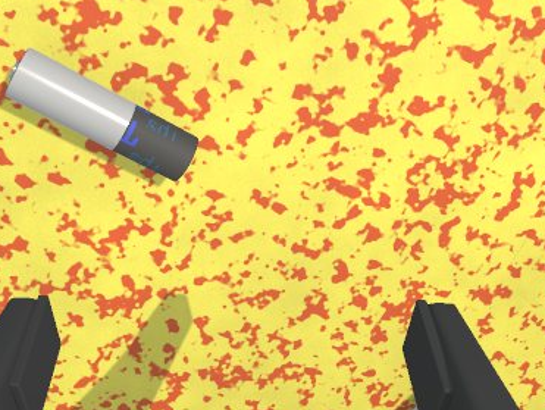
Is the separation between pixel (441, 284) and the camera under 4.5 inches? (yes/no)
No.
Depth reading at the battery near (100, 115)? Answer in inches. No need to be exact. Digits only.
8
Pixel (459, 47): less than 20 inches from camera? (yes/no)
Yes.
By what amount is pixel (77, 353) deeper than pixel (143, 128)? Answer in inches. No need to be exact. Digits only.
2
